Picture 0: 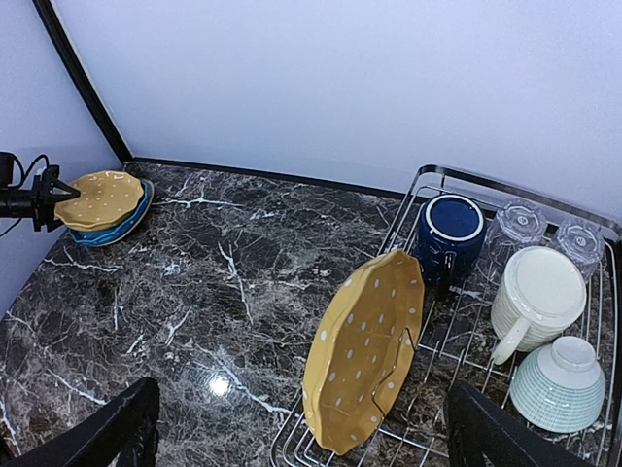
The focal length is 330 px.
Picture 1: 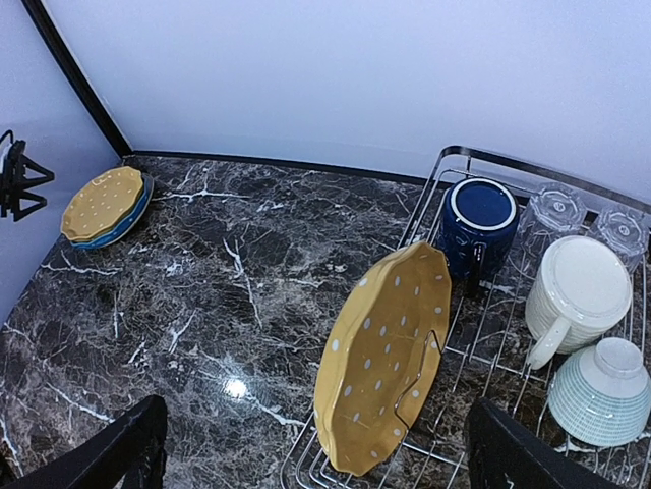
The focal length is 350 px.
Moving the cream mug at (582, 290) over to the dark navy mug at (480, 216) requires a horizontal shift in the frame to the left.
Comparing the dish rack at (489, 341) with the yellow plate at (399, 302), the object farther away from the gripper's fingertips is the dish rack.
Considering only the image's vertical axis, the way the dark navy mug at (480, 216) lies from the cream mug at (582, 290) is up.
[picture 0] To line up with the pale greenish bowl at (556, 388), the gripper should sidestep right.
